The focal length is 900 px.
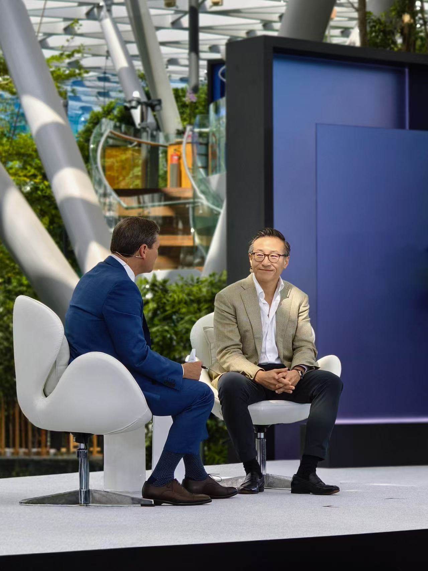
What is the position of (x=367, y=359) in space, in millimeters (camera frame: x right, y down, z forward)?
(1017, 491, 5922)

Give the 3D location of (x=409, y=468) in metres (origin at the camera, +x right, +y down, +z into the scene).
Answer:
(1.23, 1.15, 5.65)

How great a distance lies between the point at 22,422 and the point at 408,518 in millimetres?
11483

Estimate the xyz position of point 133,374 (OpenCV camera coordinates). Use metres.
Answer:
(-0.33, 0.37, 3.69)

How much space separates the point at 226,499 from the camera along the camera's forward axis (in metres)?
3.96

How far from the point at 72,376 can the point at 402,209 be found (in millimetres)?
3274

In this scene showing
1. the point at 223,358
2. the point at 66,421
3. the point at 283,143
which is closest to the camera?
the point at 66,421

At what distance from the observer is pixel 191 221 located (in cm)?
1177

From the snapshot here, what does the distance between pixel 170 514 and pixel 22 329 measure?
951mm

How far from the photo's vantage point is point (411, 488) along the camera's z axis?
174 inches

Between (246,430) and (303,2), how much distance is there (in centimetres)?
759

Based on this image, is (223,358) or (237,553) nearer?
(237,553)

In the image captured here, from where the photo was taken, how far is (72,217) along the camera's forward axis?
8.95 m

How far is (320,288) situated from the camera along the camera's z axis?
19.3ft

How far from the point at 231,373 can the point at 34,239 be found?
16.2ft

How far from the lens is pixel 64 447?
46.0 ft

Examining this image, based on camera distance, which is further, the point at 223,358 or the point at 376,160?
the point at 376,160

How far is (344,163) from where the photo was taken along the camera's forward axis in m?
5.98

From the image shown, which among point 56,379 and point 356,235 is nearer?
point 56,379

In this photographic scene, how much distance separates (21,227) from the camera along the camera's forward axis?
8.67m

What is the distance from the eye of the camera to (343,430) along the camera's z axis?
18.7 feet

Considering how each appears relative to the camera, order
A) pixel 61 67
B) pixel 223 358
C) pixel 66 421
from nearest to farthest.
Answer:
pixel 66 421, pixel 223 358, pixel 61 67

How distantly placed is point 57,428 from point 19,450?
1046 centimetres
